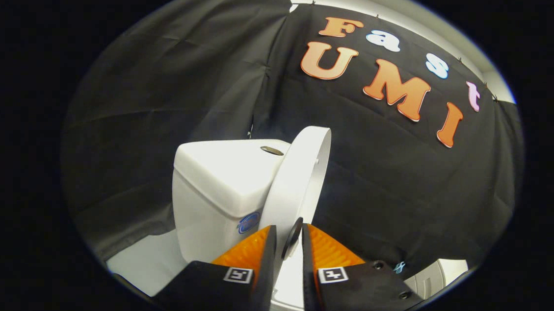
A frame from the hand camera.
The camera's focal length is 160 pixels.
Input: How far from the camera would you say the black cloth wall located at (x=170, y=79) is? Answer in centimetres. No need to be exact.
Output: approximately 61 cm
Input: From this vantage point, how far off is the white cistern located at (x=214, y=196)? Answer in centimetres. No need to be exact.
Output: approximately 15 cm
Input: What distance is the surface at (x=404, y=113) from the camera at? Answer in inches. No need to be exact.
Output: approximately 28 in
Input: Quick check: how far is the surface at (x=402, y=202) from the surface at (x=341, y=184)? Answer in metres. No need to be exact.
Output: approximately 0.46 m
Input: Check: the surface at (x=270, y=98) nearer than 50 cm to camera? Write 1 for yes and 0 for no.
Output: 0
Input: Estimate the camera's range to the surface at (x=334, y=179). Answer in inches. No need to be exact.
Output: approximately 38 in
